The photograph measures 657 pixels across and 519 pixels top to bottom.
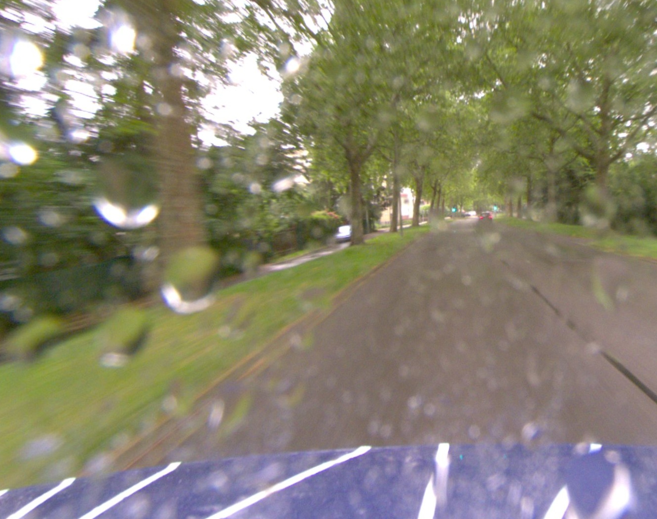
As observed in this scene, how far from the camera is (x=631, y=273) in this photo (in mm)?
9400

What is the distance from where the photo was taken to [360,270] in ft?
40.9

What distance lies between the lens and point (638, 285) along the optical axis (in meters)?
7.97

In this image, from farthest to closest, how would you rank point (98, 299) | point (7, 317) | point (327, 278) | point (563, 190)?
point (563, 190)
point (98, 299)
point (7, 317)
point (327, 278)

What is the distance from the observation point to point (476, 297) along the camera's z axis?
8.15 m

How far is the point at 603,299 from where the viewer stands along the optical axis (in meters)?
7.00

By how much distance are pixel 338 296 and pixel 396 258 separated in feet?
26.5

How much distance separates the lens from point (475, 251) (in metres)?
17.0

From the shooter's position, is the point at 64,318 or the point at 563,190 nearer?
the point at 64,318

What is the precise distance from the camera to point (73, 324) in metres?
14.8

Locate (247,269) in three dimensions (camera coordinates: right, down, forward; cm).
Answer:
(-331, 39, 2276)

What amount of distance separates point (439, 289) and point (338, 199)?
46252 mm

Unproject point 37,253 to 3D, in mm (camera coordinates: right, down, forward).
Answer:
(-6501, -232, 12845)

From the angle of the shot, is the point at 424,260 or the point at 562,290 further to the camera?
the point at 424,260

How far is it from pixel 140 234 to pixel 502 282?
39.9ft

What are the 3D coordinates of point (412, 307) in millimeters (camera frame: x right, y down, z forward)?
(1564, 854, 7926)

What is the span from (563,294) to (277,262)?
2137cm

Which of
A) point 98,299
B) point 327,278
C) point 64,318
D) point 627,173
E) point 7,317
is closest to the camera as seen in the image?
point 327,278

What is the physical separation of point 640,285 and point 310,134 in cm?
1400

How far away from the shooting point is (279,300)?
351 inches

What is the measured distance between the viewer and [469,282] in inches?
391

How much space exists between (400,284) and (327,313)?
3156mm

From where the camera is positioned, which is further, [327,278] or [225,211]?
[225,211]
